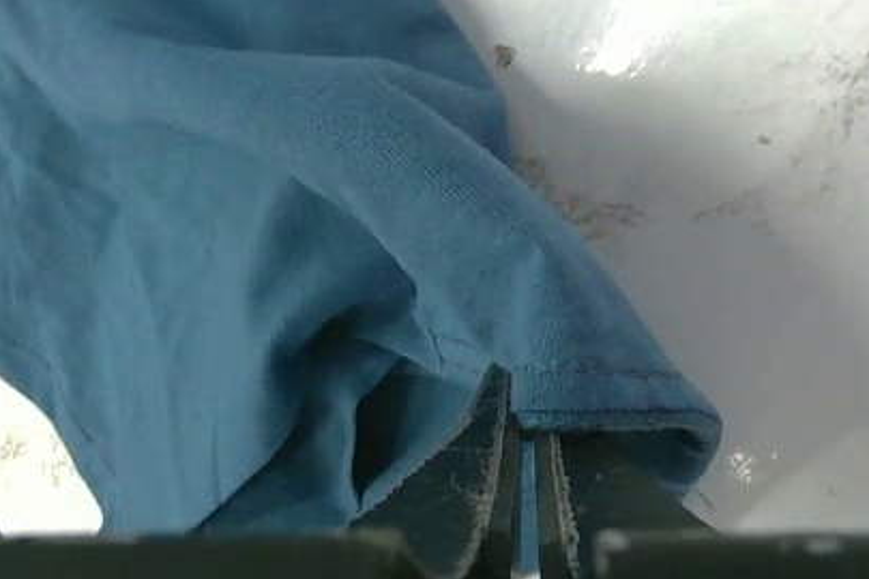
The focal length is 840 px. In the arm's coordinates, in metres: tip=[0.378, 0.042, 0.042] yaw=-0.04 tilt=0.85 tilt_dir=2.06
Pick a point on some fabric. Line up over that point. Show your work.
Fabric: at (198, 129)
Going straight down, the gripper lands at: (613, 346)
Gap right in the picture ≈ -0.109 m
Gap up in the picture ≈ 0.047 m
Picture right, in the arm's axes = (cos(yaw), sin(yaw)) = (cos(-0.04), sin(-0.04)) = (0.999, -0.040)
Picture up, in the arm's axes = (-sin(yaw), cos(yaw)) = (0.040, 0.999)
Move = gap right × picture right + gap up × picture up = -0.109 × (0.999, -0.040) + 0.047 × (0.040, 0.999) = (-0.107, 0.051) m
Target = tip + move = (0.378, 0.042) + (-0.107, 0.051) = (0.271, 0.093) m
Length of the move = √((-0.107)² + 0.051²) = 0.119 m
Lined up to begin with (within 0.02 m)? 0.119 ≥ 0.02, so no
